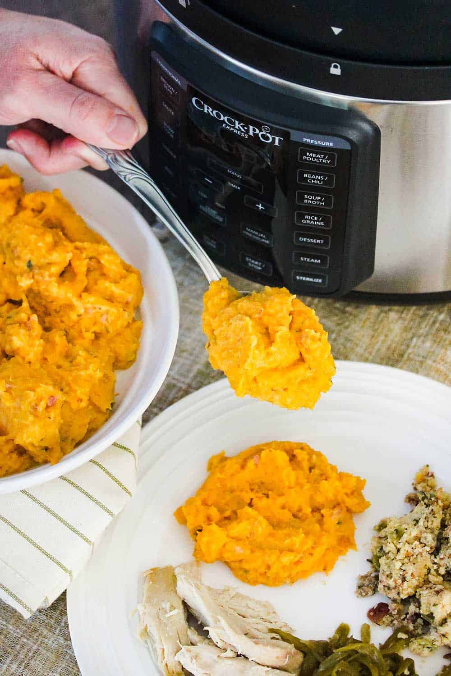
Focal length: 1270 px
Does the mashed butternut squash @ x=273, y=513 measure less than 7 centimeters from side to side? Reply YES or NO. NO.
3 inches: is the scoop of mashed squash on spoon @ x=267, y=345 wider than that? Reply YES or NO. NO.
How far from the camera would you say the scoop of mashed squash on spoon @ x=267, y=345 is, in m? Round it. 0.66 meters.
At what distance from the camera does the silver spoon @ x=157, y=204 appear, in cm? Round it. 73 centimeters.
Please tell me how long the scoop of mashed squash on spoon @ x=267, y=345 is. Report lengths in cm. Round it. 8 centimeters.
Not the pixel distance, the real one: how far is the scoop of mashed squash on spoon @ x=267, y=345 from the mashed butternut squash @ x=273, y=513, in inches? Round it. 4 inches.
